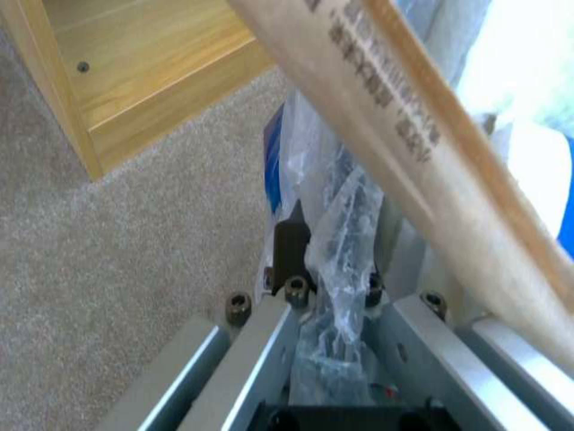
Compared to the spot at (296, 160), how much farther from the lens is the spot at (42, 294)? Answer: 0.241m
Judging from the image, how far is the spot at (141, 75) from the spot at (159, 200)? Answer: 0.138m
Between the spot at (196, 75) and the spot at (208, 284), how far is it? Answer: 0.239m
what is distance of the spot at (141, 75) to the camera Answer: 0.406m
